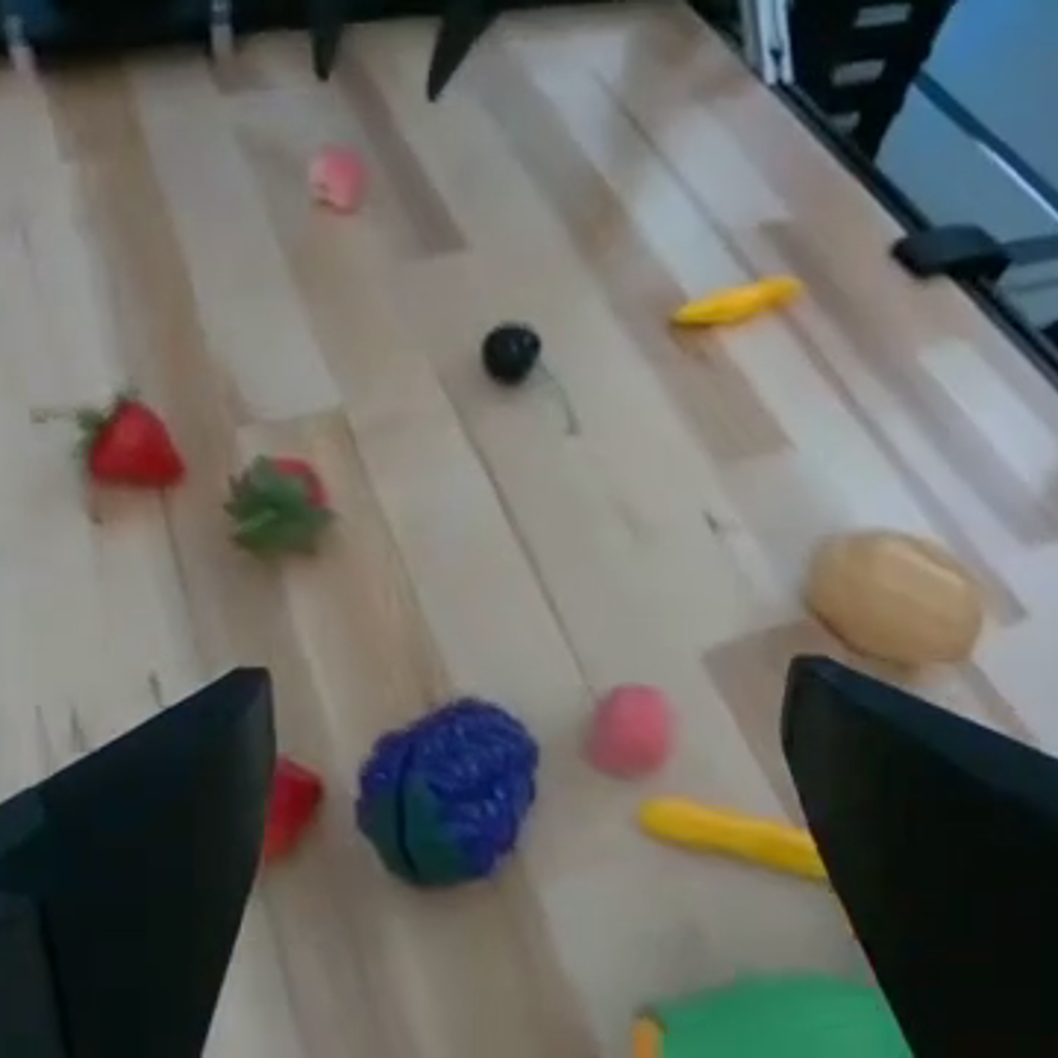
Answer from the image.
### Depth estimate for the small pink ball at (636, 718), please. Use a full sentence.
The small pink ball at (636, 718) is at a depth of 29.9 centimeters.

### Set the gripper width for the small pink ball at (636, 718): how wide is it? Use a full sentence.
From the image, the width of the small pink ball at (636, 718) is estimated at 2.6 centimeters.

